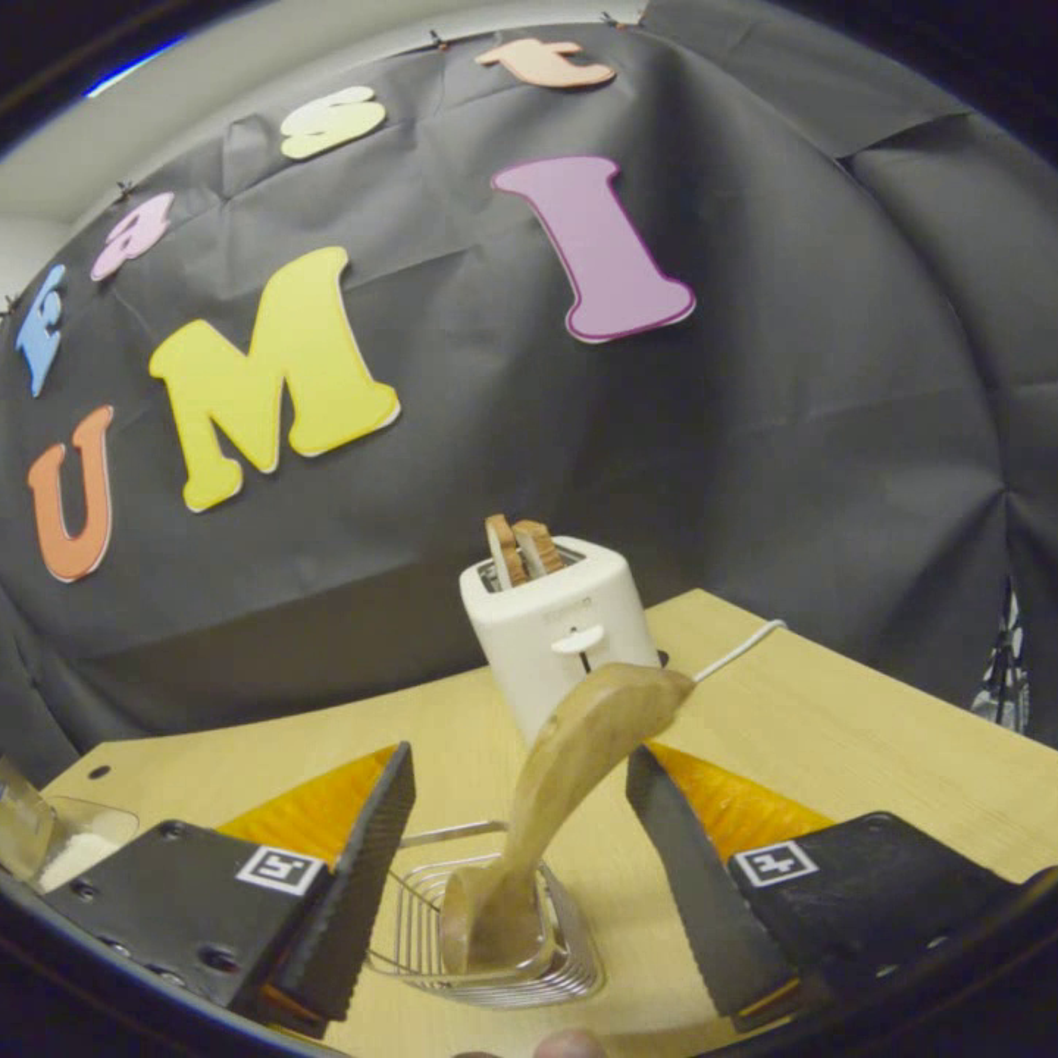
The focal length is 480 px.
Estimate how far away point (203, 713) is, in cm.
64.9
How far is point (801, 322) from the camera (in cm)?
43.8
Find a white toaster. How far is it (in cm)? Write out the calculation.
Pixel: (557, 626)
Edge pixels: (489, 659), (640, 598)
Apparent size = sqrt((640 - 489)^2 + (659 - 598)^2) = 163 px
Real size: about 11.9 cm
Depth = focal length * real size / apparent size = 480 * 11.9 / 163 = 35.0 cm
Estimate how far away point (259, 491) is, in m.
0.56
